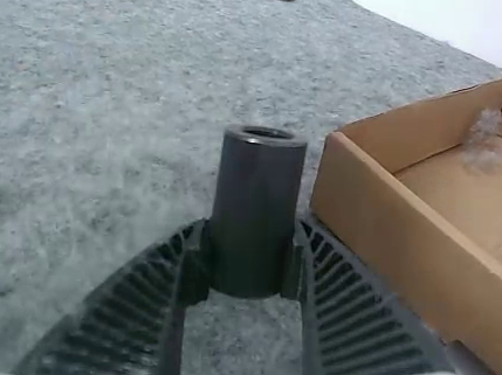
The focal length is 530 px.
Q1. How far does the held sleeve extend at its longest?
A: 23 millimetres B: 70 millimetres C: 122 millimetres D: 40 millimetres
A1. D

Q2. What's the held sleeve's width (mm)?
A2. 19 millimetres

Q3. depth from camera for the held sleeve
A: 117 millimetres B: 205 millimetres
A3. A

